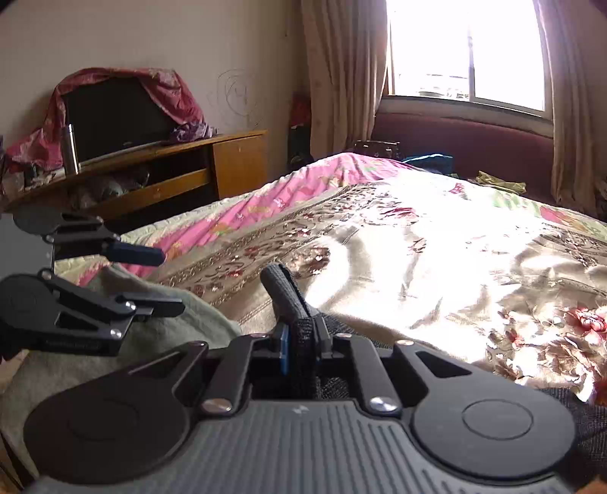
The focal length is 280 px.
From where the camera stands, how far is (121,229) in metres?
0.89

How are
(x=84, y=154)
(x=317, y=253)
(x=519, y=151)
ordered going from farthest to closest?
(x=519, y=151), (x=84, y=154), (x=317, y=253)

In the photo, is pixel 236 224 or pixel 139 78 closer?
pixel 236 224

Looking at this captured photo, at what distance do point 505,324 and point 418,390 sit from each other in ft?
1.08

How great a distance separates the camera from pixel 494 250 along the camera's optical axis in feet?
1.47

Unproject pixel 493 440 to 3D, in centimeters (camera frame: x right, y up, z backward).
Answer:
(4.0, -3.8, -3.9)

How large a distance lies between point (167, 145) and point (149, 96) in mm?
352

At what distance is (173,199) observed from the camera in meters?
1.05

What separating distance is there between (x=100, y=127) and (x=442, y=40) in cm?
246.2

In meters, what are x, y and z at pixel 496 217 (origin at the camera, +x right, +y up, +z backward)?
(0.508, 0.103, -0.599)

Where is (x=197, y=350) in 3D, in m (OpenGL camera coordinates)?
(-0.032, -0.029, -0.081)

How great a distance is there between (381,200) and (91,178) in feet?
3.18

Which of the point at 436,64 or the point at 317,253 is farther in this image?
the point at 436,64

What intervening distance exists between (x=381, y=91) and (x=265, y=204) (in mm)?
1728

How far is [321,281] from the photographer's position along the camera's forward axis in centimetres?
38.0

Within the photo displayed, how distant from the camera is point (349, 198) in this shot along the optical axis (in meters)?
0.72

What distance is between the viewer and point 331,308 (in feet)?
1.08

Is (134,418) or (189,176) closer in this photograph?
(134,418)

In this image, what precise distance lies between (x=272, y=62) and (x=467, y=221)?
2081mm

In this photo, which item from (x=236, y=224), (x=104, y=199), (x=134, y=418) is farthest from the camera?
(x=104, y=199)

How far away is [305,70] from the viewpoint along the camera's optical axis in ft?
7.05

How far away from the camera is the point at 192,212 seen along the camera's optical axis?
2.377 feet

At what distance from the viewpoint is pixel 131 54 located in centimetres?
101.8
